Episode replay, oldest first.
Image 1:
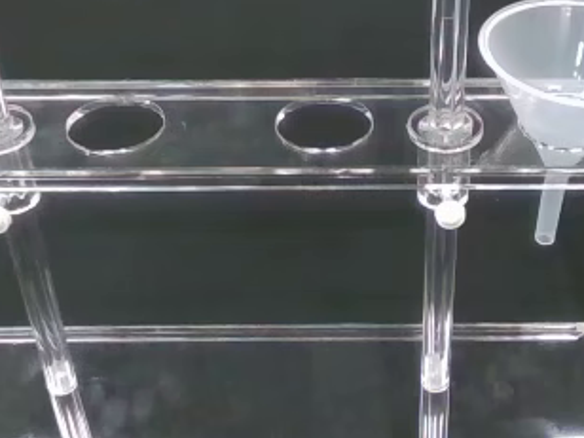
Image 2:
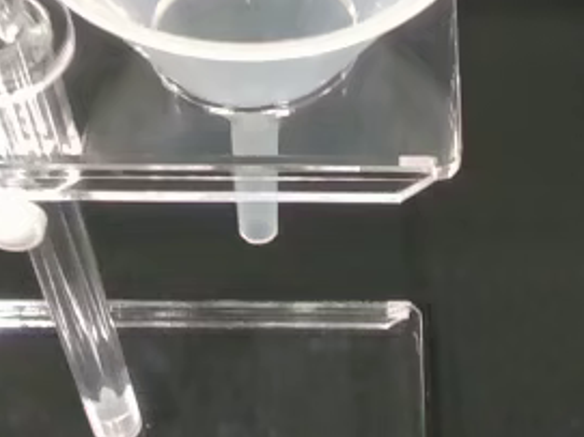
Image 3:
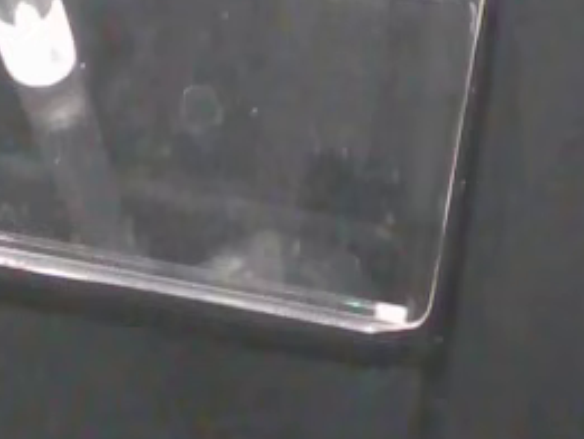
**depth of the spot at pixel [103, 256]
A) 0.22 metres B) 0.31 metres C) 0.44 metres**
B

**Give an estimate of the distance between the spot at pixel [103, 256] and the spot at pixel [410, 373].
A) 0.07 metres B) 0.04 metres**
A

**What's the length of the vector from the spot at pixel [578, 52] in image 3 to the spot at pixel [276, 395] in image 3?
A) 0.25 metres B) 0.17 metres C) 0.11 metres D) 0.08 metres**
C

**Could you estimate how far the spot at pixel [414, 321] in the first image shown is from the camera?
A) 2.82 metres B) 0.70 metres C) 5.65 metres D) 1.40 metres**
B

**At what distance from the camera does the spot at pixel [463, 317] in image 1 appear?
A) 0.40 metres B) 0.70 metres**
B

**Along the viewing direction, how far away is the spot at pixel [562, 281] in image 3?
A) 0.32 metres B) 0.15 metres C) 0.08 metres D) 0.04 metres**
A

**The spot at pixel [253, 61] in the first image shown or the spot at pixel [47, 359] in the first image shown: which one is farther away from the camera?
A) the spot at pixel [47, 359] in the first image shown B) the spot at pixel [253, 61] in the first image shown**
B

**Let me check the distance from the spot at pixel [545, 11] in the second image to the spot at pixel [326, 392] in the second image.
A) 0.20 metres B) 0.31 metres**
A

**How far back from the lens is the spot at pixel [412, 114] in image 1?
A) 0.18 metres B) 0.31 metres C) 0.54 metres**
C

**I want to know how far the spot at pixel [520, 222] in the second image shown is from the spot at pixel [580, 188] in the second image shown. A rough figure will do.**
0.03 metres

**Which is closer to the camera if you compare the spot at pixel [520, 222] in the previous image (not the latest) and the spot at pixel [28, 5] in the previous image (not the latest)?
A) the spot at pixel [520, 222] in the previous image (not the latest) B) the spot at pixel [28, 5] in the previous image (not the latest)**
B

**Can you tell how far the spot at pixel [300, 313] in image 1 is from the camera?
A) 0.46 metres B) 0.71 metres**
B

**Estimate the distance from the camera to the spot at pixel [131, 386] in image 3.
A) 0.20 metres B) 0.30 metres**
B

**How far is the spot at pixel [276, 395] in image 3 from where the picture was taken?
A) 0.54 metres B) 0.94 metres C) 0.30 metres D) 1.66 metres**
C

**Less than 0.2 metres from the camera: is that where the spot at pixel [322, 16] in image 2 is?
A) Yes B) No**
B

